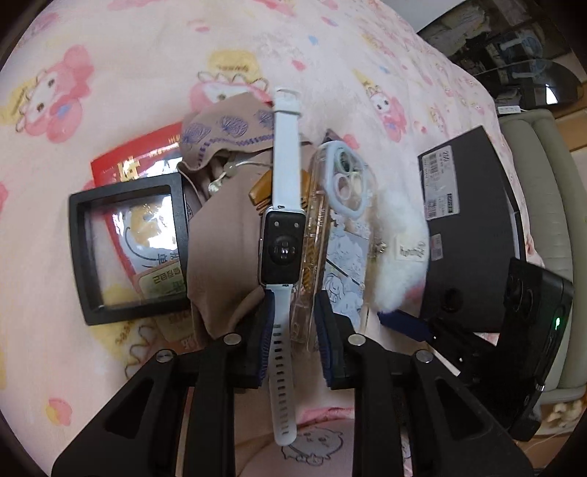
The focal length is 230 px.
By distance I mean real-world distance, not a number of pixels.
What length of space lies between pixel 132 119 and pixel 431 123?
365 millimetres

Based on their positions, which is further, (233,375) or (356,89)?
(356,89)

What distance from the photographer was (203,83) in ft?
0.34

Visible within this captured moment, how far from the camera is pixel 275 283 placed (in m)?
0.10

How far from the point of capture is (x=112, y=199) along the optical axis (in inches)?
3.39

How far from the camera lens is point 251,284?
9.6cm

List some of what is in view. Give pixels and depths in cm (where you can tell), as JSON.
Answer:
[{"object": "beige pouch", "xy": [220, 250], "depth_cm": 8.8}, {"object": "red envelope", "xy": [136, 158], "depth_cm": 8.8}, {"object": "soft pink cartoon blanket", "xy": [110, 55]}, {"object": "watch", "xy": [283, 239], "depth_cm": 10.3}]

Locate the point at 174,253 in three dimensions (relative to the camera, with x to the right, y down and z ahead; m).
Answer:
(-0.060, 0.006, 0.104)

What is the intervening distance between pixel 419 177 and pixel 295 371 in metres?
0.22

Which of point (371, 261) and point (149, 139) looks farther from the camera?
point (371, 261)

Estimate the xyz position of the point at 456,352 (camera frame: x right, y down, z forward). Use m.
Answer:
(0.129, 0.087, 0.124)

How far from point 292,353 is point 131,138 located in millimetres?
142

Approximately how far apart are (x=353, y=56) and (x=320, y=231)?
23.5 cm

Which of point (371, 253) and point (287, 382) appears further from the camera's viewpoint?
point (371, 253)

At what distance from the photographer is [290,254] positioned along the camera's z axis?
4.11 inches

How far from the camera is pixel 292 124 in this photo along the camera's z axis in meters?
0.12

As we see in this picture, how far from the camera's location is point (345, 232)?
134 mm

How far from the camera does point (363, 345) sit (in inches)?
3.03
